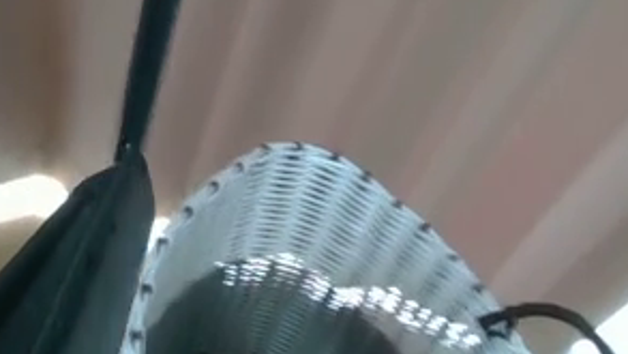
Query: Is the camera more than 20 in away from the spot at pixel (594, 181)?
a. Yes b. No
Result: a
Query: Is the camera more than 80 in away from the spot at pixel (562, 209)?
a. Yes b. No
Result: b
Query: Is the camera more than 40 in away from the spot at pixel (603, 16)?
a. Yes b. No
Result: b
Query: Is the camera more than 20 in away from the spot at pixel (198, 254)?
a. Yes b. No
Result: a
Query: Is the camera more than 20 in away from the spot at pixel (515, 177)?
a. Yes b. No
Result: a
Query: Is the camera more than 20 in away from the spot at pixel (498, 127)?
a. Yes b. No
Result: a
